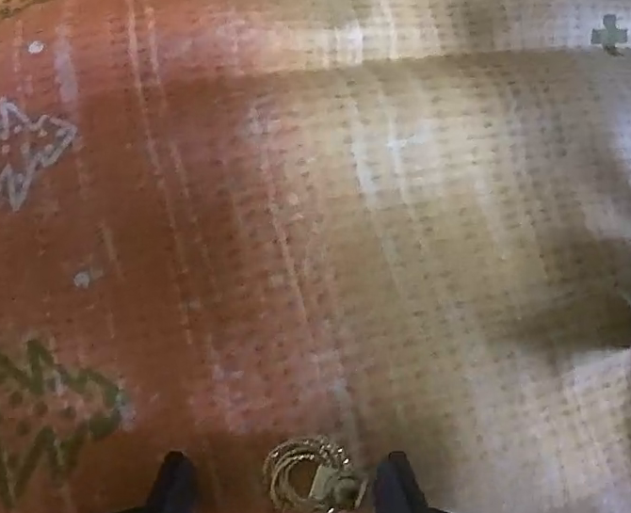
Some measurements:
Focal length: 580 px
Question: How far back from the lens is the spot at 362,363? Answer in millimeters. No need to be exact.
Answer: 130

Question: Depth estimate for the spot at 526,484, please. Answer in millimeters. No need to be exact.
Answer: 127

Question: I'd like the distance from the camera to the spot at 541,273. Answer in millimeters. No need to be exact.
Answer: 144

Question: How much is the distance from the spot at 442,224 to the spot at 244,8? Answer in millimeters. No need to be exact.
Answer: 82

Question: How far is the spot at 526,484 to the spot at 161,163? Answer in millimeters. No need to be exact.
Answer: 119

